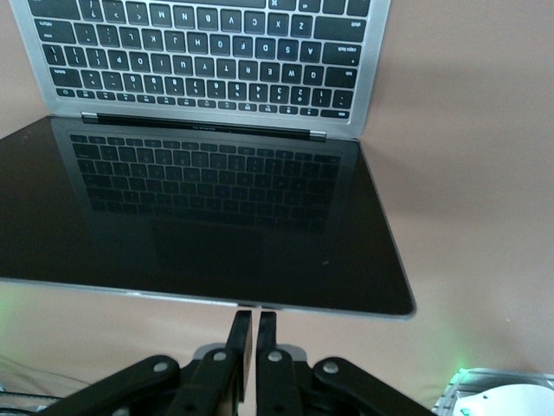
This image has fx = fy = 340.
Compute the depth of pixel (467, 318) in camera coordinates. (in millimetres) 469 millimetres or so.
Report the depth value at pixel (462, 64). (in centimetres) Looks like 28.5 centimetres.
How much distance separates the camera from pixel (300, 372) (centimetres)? About 11.5 centimetres from the camera.
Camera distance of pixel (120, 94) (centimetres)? Estimated at 30.7 centimetres.
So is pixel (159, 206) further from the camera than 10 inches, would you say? No
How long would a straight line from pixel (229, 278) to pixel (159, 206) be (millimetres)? I'd say 78 millimetres.
